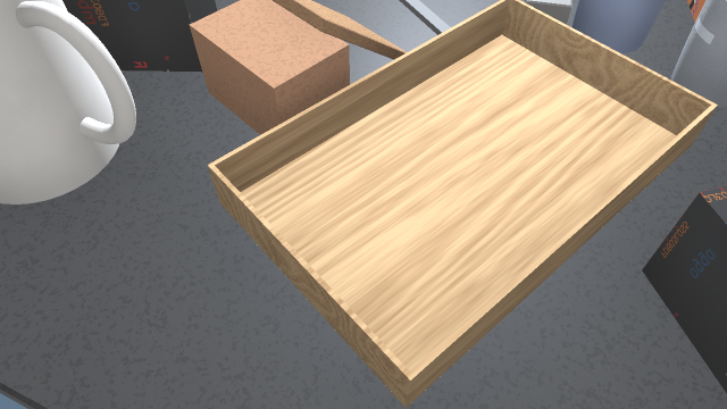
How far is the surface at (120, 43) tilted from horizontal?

90°.

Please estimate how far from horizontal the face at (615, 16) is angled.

88°.

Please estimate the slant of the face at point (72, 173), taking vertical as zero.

0°.

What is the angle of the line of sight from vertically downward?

38°.

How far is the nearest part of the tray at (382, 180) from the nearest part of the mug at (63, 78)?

4.0 cm.

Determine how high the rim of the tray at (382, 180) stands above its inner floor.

2.7 cm.

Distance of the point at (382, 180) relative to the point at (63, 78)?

16.0 cm.

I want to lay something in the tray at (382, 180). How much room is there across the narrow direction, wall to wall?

13.3 cm.

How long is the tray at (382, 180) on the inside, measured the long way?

21.6 cm.

